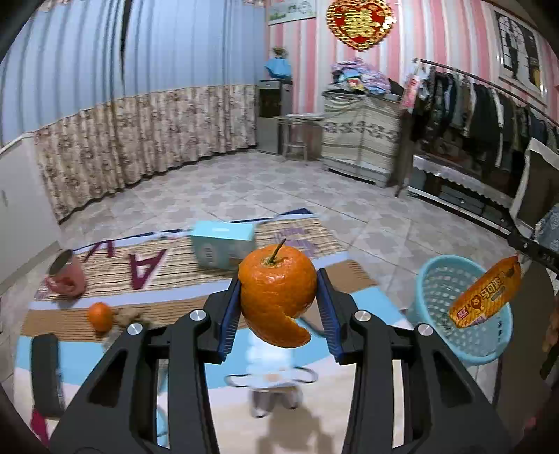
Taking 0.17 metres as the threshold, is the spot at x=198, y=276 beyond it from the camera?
yes
